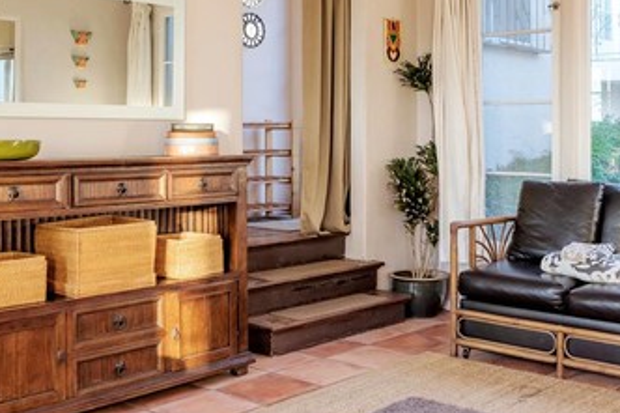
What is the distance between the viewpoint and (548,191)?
14.8 feet

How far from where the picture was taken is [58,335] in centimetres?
351

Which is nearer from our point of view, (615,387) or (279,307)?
(615,387)

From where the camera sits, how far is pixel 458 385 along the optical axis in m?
3.84

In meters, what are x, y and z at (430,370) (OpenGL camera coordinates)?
(0.60, -0.81, -4.10)

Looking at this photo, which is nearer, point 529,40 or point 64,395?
point 64,395

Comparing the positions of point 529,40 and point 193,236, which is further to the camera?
point 529,40

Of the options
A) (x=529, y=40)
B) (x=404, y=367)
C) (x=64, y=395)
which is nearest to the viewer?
(x=64, y=395)

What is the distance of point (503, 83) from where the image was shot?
208 inches

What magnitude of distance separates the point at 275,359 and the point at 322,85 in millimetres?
2064

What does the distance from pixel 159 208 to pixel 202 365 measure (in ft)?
2.49

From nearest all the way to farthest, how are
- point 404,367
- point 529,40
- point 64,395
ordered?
1. point 64,395
2. point 404,367
3. point 529,40

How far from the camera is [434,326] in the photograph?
16.7ft

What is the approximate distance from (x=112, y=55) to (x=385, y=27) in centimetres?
204

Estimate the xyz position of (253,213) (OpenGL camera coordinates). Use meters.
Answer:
(-0.45, -0.05, -6.72)

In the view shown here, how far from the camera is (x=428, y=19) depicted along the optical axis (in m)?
5.60

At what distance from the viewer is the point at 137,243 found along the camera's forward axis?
3751 mm

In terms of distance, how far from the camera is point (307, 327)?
4.64 metres

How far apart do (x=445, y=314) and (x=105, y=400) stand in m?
2.49

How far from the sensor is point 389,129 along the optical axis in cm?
555

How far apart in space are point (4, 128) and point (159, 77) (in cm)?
82

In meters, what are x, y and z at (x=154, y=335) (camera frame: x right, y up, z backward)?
(-0.68, -0.57, -3.83)

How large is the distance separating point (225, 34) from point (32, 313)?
1876 millimetres
